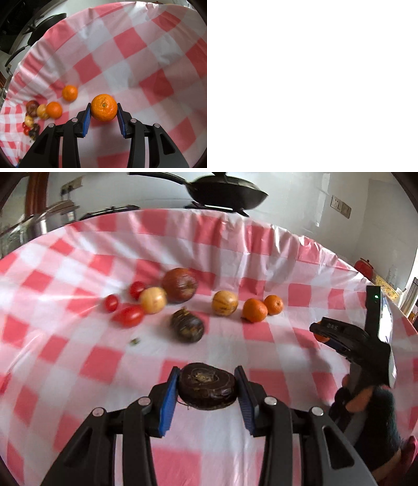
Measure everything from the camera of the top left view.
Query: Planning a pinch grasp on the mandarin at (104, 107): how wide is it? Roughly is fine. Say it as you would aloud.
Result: Three centimetres.
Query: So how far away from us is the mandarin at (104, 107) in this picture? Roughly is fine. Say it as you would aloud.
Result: Nine centimetres.
